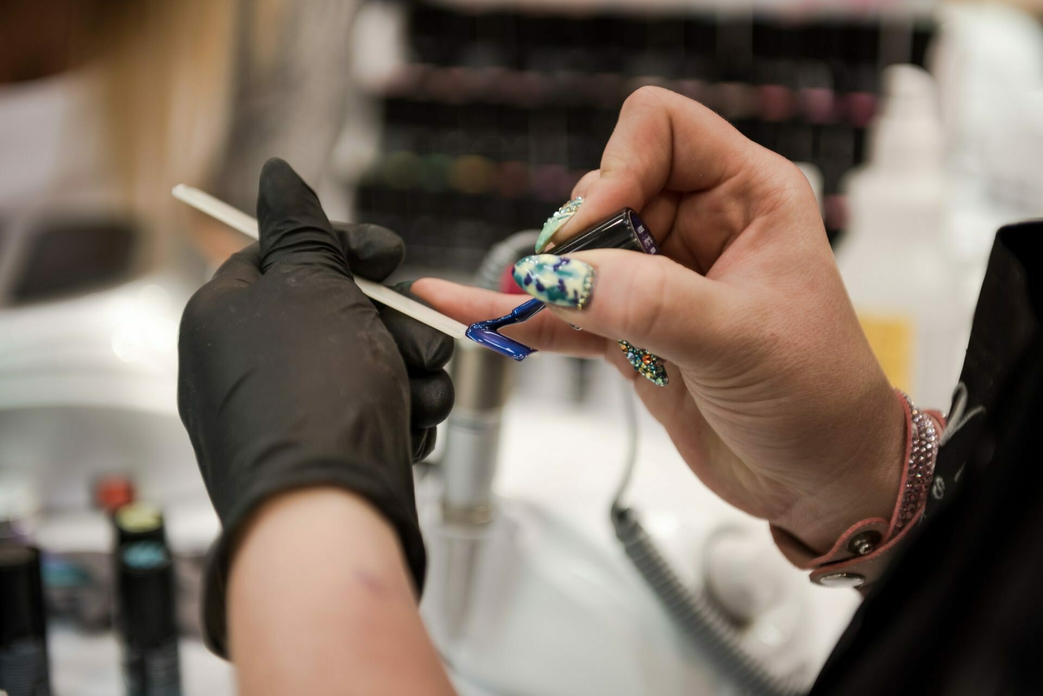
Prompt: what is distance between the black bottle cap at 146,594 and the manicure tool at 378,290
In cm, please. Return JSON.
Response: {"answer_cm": 17.4}

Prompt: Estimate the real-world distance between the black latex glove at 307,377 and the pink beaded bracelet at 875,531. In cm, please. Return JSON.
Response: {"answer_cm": 20.7}

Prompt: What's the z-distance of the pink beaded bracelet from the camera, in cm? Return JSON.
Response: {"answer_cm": 43.2}

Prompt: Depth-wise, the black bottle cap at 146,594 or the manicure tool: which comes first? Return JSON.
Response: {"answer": "manicure tool"}

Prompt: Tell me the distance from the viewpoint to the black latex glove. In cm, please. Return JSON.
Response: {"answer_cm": 33.9}

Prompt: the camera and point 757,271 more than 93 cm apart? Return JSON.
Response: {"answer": false}

